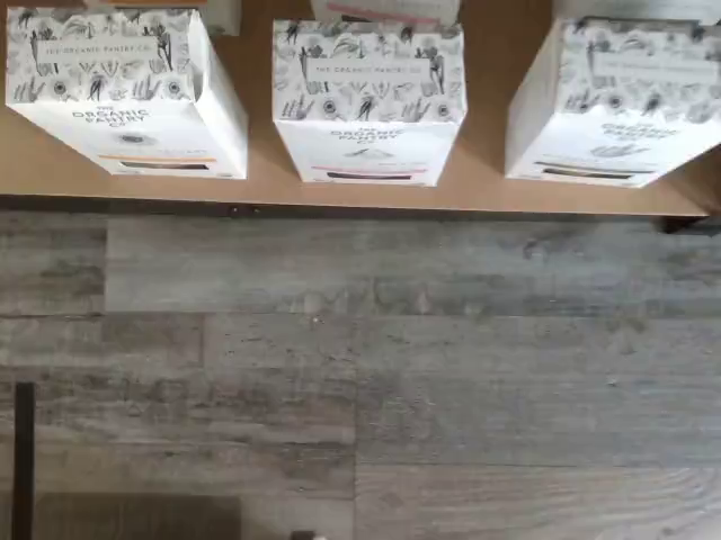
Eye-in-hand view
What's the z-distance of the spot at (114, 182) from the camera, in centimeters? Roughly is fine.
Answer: Close to 60 centimeters.
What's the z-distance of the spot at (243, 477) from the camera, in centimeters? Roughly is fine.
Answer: Close to 65 centimeters.
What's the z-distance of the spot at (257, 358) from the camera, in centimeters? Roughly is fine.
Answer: Close to 66 centimeters.
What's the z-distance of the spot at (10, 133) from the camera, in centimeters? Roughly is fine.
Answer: Close to 60 centimeters.
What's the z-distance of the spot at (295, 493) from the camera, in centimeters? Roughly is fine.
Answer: Close to 65 centimeters.
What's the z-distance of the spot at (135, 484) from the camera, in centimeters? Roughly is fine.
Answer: Close to 65 centimeters.
